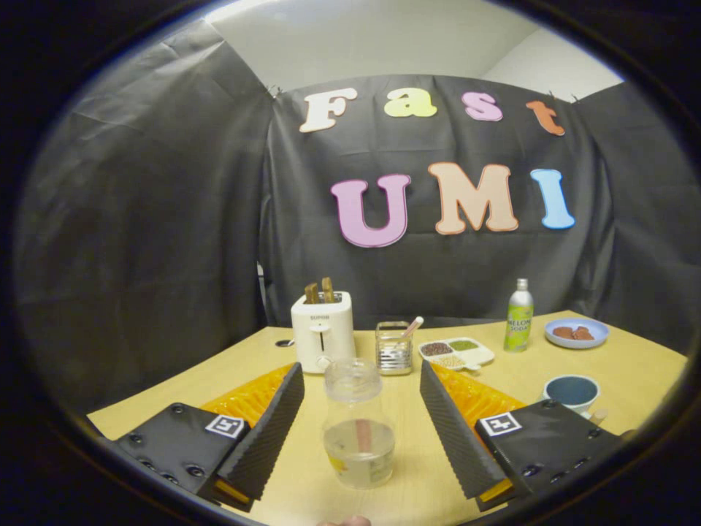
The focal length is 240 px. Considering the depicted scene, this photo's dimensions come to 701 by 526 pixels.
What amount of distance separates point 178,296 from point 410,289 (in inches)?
29.77

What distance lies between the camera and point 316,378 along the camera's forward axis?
16.48 inches

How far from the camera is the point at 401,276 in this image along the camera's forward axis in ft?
2.811

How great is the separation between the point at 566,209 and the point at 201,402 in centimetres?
135.0

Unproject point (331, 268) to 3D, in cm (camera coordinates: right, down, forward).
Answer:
(-7.5, 2.4, 92.4)

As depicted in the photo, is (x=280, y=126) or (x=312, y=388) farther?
(x=280, y=126)

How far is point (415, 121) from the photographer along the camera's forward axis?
842mm

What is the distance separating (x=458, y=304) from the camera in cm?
80.6

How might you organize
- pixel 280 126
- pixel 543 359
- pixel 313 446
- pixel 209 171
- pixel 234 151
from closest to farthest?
1. pixel 313 446
2. pixel 543 359
3. pixel 209 171
4. pixel 234 151
5. pixel 280 126

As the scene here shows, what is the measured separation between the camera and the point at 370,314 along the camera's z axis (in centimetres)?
89.7

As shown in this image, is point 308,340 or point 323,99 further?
point 323,99

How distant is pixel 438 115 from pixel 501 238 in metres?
0.675

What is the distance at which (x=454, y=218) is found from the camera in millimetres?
799

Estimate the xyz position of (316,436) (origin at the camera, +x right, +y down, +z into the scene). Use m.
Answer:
(-0.055, 0.279, 0.249)

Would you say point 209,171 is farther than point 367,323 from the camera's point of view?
No

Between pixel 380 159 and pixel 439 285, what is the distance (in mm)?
609

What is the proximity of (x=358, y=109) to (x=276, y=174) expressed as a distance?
51.8 cm

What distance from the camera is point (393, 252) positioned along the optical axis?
862 millimetres

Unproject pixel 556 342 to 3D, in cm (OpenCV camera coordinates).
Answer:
(48.6, 21.5, 38.0)

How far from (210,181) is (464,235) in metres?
0.893

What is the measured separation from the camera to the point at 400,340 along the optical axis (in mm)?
430

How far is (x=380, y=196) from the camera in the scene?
872mm

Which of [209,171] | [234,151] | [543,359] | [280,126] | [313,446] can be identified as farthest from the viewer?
[280,126]
